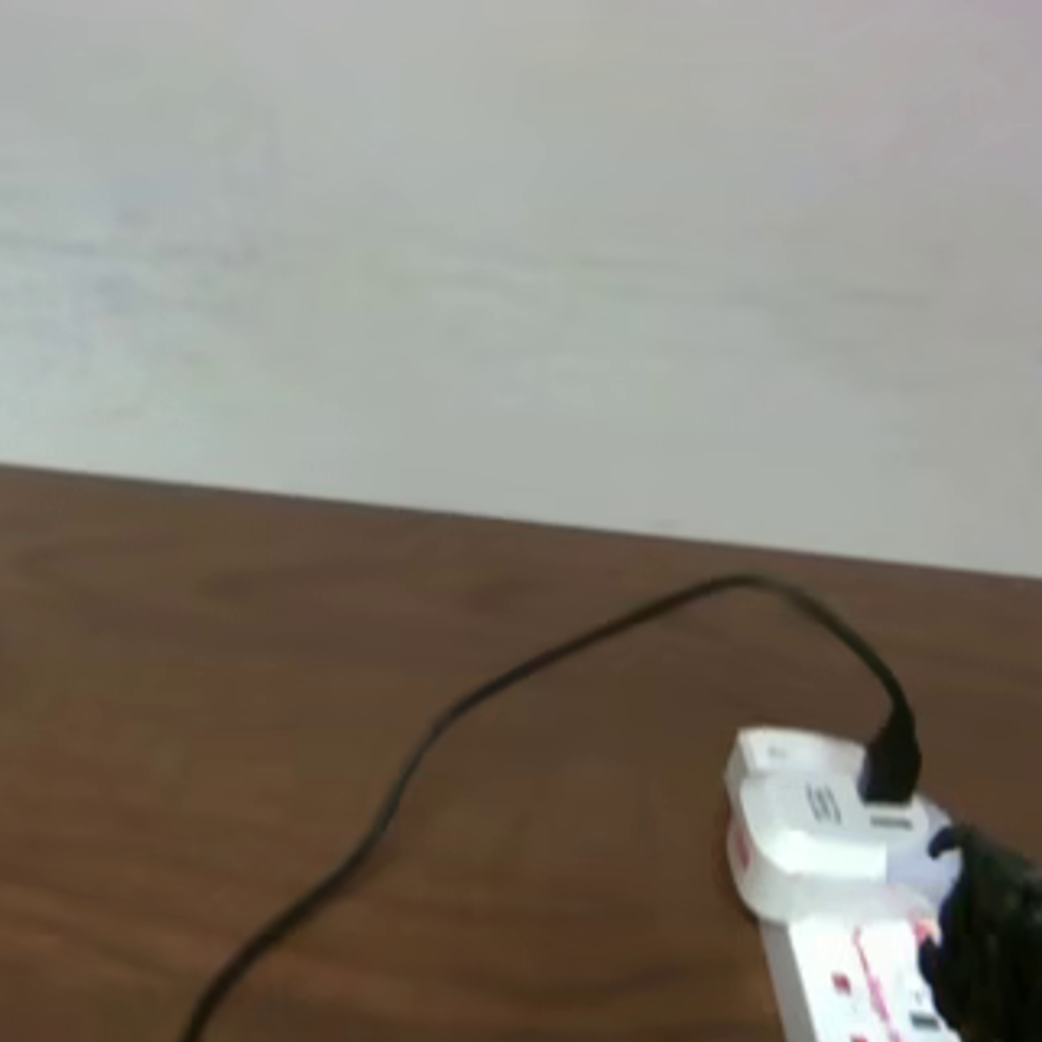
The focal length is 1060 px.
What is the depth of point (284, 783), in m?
0.431
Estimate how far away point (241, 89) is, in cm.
53.6
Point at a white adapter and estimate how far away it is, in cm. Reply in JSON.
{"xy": [829, 848], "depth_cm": 34.0}
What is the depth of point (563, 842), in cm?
41.0
